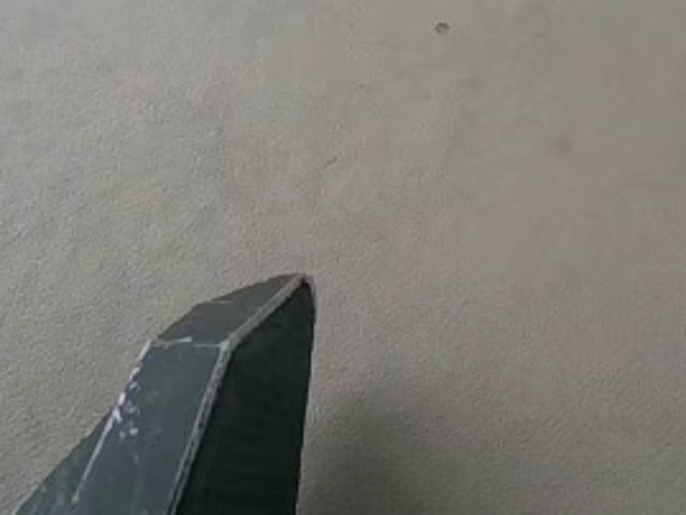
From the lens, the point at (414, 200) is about 13 cm away.
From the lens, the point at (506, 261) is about 13 cm away.
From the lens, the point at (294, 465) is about 10 cm away.
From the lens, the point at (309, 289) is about 11 cm away.
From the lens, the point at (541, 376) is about 12 cm away.
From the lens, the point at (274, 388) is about 9 cm away.
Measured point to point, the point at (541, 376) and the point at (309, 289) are 3 cm apart.
